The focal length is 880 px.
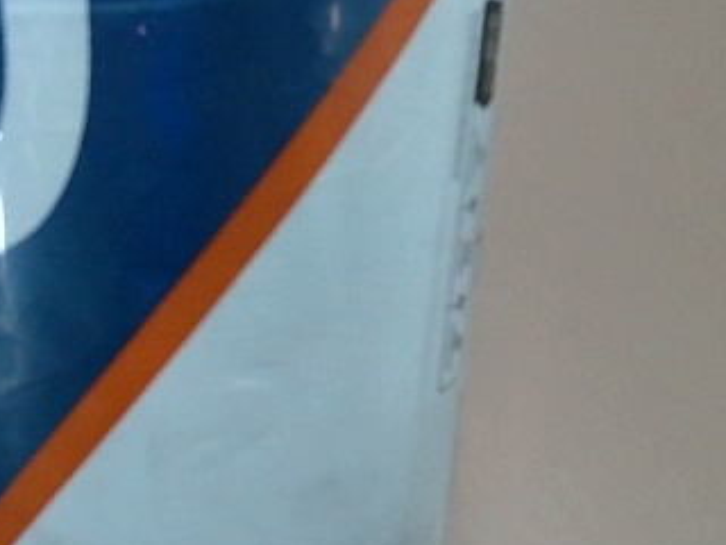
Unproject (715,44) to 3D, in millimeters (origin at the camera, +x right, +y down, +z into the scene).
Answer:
(99, -65, 264)

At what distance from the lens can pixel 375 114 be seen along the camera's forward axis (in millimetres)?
87

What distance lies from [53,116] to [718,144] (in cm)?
22.4

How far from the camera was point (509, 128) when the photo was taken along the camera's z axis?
0.852 ft

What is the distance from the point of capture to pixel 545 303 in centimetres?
25.6

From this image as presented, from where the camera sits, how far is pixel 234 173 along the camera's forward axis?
8.2cm

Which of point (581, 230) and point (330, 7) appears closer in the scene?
point (330, 7)

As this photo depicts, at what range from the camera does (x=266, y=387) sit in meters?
0.088

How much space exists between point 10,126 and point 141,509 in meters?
0.040

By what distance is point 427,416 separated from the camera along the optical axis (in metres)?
0.111

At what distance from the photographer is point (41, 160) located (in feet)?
0.259

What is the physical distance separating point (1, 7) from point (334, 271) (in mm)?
41

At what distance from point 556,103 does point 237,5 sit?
0.196m

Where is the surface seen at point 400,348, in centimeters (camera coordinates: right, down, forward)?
(0.4, 0.8, 9.5)

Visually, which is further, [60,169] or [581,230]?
[581,230]

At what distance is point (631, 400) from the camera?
0.255 m

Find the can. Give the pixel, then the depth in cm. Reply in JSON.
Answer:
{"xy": [175, 255], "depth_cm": 8.3}
